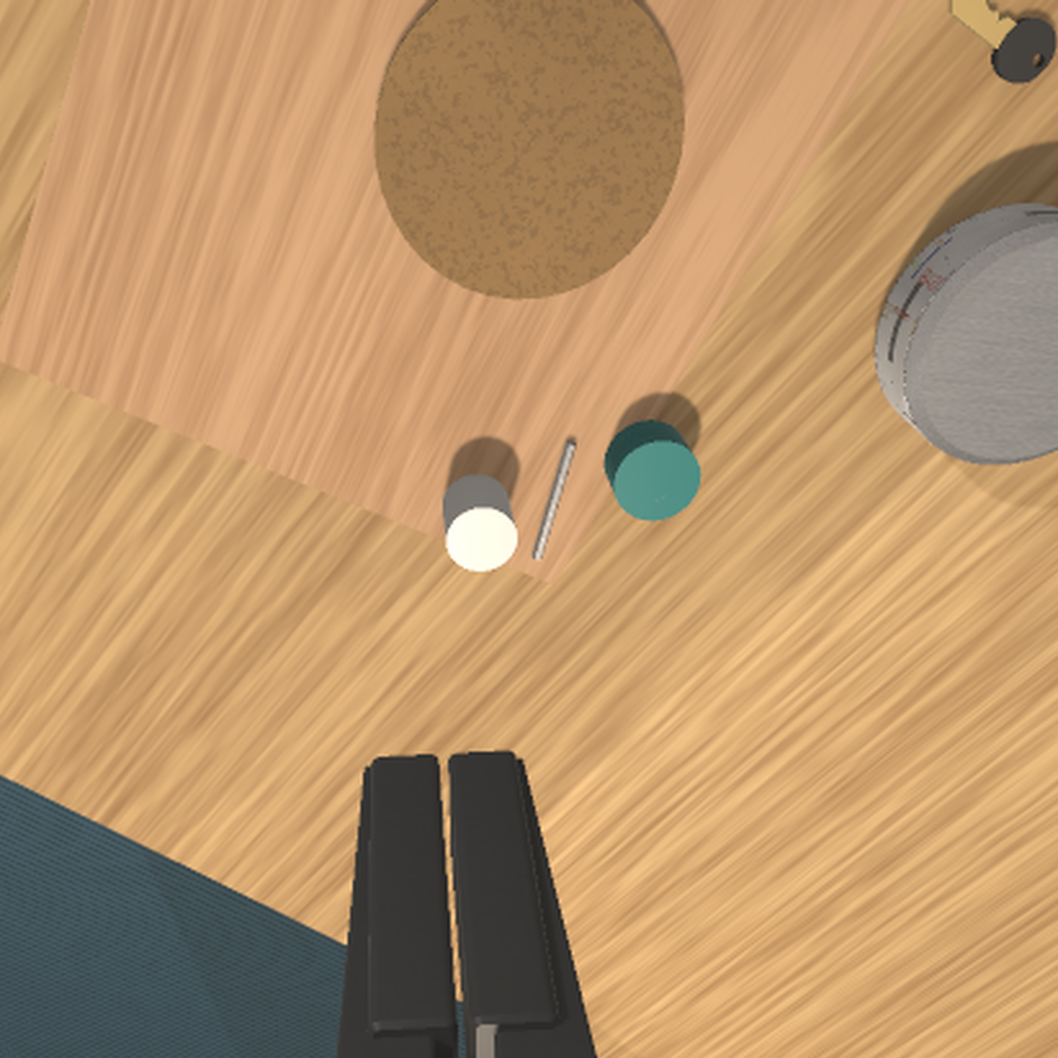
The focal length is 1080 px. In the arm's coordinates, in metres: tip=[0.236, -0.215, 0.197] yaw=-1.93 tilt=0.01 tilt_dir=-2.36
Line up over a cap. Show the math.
Cap: at (480, 523)
Going straight down, the gripper lands at: (398, 230)
Gap right in the picture ≈ 0.024 m
Gap up in the picture ≈ -0.099 m
Picture right, in the arm's axes = (cos(yaw), sin(yaw)) = (cos(-1.93), sin(-1.93)) = (-0.352, -0.936)
Picture up, in the arm's axes = (-sin(yaw), cos(yaw)) = (0.936, -0.352)
Move = gap right * picture right + gap up * picture up = 0.024 * (-0.352, -0.936) + (-0.099) * (0.936, -0.352) = (-0.101, 0.012) m
New position = tip + move = (0.236, -0.215) + (-0.101, 0.012) = (0.135, -0.203) m
Length of the move = sqrt((-0.101)^2 + 0.012^2) = 0.102 m
Lined up before the move (within 0.02 m)? 0.102 >= 0.02, so no
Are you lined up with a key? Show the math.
Key: at (1007, 39)
Going straight down, the gripper lands at: (398, 230)
Gap right in the picture ≈ 0.195 m
Gap up in the picture ≈ 0.049 m
Picture right, in the arm's axes = (cos(yaw), sin(yaw)) = (cos(-1.93), sin(-1.93)) = (-0.352, -0.936)
Picture up, in the arm's axes = (-sin(yaw), cos(yaw)) = (0.936, -0.352)
Move = gap right * picture right + gap up * picture up = 0.195 * (-0.352, -0.936) + 0.049 * (0.936, -0.352) = (-0.023, -0.200) m
New position = tip + move = (0.236, -0.215) + (-0.023, -0.200) = (0.213, -0.415) m
Length of the move = sqrt((-0.023)^2 + (-0.200)^2) = 0.201 m
Lined up (within 0.02 m)? 0.201 >= 0.02, so no
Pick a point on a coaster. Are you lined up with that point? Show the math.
Coaster: at (529, 140)
Going straight down, the gripper lands at: (398, 230)
Gap right in the picture ≈ 0.043 m
Gap up in the picture ≈ 0.027 m
Picture right, in the arm's axes = (cos(yaw), sin(yaw)) = (cos(-1.93), sin(-1.93)) = (-0.352, -0.936)
Picture up, in the arm's axes = (-sin(yaw), cos(yaw)) = (0.936, -0.352)
Move = gap right * picture right + gap up * picture up = 0.043 * (-0.352, -0.936) + 0.027 * (0.936, -0.352) = (0.010, -0.050) m
New position = tip + move = (0.236, -0.215) + (0.010, -0.050) = (0.246, -0.265) m
Length of the move = sqrt(0.010^2 + (-0.050)^2) = 0.051 m
Lined up (within 0.02 m)? 0.051 >= 0.02, so no
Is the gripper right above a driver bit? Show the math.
Driver bit: at (554, 498)
Going straight down, the gripper lands at: (398, 230)
Gap right in the picture ≈ 0.055 m
Gap up in the picture ≈ -0.102 m
Picture right, in the arm's axes = (cos(yaw), sin(yaw)) = (cos(-1.93), sin(-1.93)) = (-0.352, -0.936)
Picture up, in the arm's axes = (-sin(yaw), cos(yaw)) = (0.936, -0.352)
Move = gap right * picture right + gap up * picture up = 0.055 * (-0.352, -0.936) + (-0.102) * (0.936, -0.352) = (-0.115, -0.016) m
New position = tip + move = (0.236, -0.215) + (-0.115, -0.016) = (0.121, -0.231) m
Length of the move = sqrt((-0.115)^2 + (-0.016)^2) = 0.116 m
Lined up (within 0.02 m)? 0.116 >= 0.02, so no
